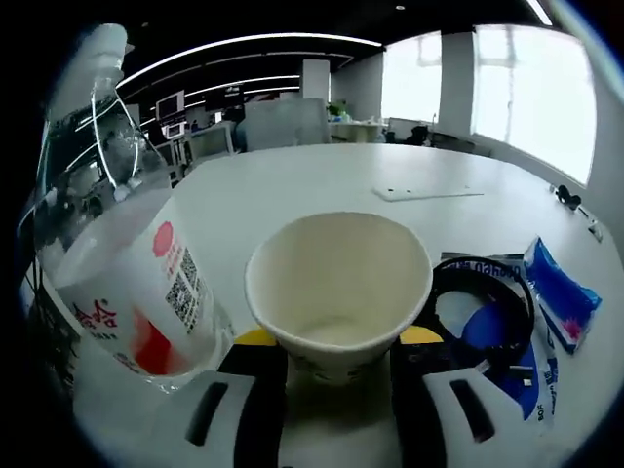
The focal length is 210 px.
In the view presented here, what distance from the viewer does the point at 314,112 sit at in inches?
37.21

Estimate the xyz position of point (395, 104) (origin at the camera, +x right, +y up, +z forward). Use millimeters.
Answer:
(1232, 2626, 3253)

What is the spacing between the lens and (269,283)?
8.7 cm

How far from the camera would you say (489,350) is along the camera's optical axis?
0.082 m

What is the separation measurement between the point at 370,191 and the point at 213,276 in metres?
0.277

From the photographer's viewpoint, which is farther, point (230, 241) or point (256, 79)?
point (256, 79)

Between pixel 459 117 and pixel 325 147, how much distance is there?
2.586 m

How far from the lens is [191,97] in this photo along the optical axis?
3450 mm

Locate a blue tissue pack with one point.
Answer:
[561, 298]

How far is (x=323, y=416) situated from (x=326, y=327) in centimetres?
5.8

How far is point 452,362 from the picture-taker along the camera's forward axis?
6.2cm

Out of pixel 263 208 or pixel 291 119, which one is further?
pixel 291 119

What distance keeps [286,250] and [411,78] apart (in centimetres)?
404.9

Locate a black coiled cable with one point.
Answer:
(483,311)

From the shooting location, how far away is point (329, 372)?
78mm

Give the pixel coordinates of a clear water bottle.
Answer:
(122, 264)

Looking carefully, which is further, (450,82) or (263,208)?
(450,82)

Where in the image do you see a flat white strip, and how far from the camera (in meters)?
(429, 193), 0.353 meters

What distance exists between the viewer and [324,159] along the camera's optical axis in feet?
1.797

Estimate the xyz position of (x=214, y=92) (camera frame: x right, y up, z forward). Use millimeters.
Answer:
(-1688, 2134, 2043)

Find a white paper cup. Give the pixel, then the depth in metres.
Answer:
[336,288], 0.116 metres

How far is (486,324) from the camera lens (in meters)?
0.114
